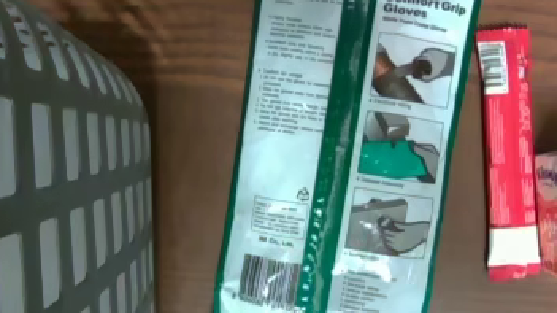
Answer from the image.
Question: To push the red packet at x=503, y=42 off the farther of the photo's left and right edges, which side of it do I poke, left or right?
Answer: Right.

Question: If the arm was aimed at the red packet at x=503, y=42 but stopped at the barcode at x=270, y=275, on which side of its target did it miss, left or right?
Answer: Left.

Question: If only the right half of the picture were kept, would the part of the grey basket at x=23, y=220 be cropped out?
Answer: Yes.

Question: If this photo were rotated 180 degrees, would the grey basket at x=23, y=220 end up left of centre?
Answer: No.

